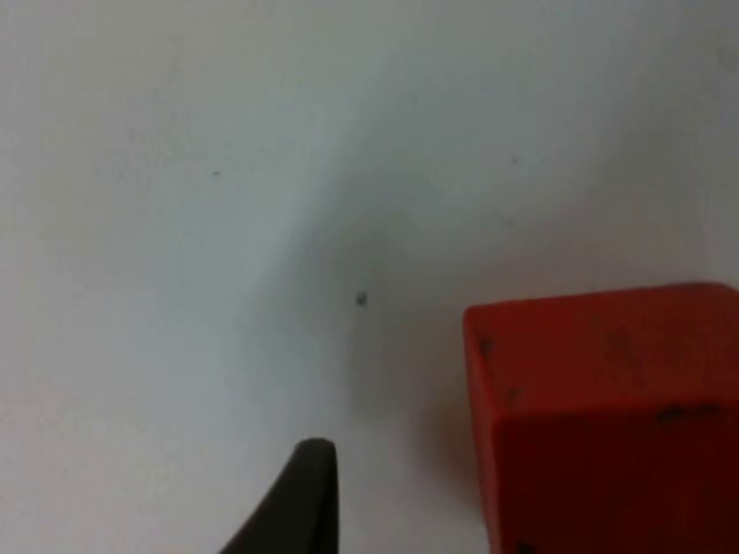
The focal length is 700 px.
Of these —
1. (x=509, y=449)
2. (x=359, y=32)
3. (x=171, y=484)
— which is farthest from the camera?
(x=171, y=484)

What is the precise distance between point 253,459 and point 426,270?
0.056 metres

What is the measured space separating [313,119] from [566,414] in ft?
0.245

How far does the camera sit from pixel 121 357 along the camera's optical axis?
14.8cm

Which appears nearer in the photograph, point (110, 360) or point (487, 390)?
point (487, 390)

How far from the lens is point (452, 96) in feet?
0.434

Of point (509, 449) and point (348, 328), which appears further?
point (348, 328)

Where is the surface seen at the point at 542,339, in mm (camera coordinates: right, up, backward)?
(29, -7, -116)

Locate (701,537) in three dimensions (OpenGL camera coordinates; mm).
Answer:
(45, -32, -95)

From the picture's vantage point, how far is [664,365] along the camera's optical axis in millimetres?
101

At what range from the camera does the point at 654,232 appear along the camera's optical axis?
0.448 feet

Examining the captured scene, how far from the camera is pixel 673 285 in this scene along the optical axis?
0.455 feet

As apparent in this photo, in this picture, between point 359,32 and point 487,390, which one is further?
point 359,32

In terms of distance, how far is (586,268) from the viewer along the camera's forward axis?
0.139 metres

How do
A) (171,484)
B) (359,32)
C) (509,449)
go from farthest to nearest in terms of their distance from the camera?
(171,484)
(359,32)
(509,449)

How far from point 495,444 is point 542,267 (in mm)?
55

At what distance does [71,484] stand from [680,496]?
0.124m

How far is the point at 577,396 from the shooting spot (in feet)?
0.309

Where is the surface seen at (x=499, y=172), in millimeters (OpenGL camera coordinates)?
(25, 24, -135)

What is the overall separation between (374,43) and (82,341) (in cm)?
8.4

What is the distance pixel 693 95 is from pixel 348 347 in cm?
8.1

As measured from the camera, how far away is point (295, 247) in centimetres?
14.0

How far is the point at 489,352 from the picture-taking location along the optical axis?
113 mm
